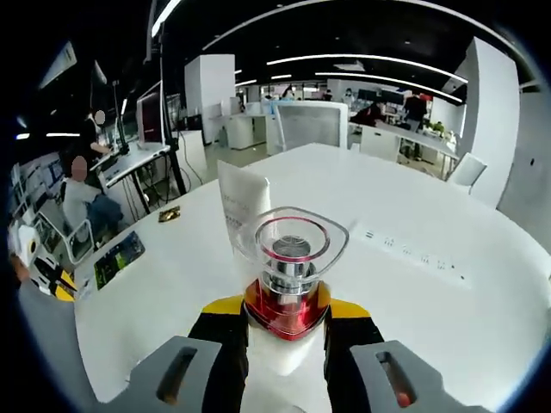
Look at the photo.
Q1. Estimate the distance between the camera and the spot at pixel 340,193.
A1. 0.471 m

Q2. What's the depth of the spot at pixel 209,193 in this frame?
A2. 0.482 m

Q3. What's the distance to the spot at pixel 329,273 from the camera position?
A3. 0.267 m

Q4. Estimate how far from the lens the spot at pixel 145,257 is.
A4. 0.279 m

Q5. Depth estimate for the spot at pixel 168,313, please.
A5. 0.196 m

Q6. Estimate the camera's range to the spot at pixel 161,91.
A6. 0.368 m

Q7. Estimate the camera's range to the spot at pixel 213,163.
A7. 2.893 m

